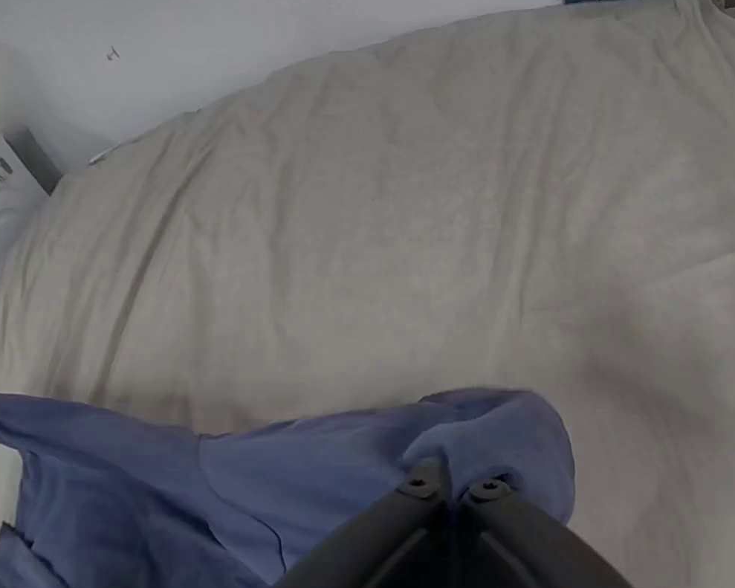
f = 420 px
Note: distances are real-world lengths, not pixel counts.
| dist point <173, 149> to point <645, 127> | 0.890 metres |
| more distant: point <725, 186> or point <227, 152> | Point <227, 152> |
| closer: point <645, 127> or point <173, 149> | Point <645, 127> |
